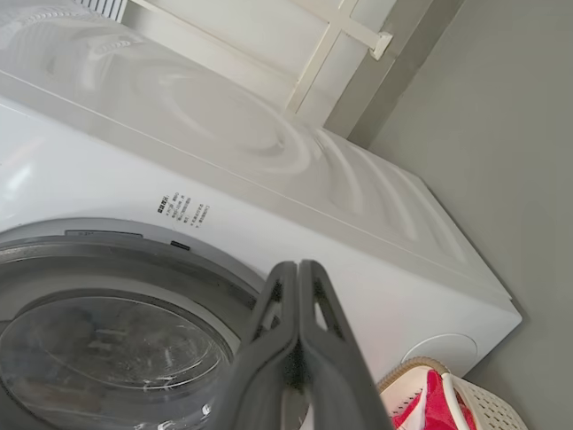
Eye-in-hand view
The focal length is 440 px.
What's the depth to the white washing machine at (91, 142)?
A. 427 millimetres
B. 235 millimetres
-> A.
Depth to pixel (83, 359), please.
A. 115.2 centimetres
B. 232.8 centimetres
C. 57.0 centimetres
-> C.
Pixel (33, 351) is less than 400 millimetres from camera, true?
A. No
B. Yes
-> A.
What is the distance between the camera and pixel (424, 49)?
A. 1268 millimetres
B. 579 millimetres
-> A.
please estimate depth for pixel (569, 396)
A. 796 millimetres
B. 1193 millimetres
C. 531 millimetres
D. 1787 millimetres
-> C.
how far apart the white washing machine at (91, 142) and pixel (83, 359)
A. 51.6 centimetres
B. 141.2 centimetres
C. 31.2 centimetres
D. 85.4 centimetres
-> C.
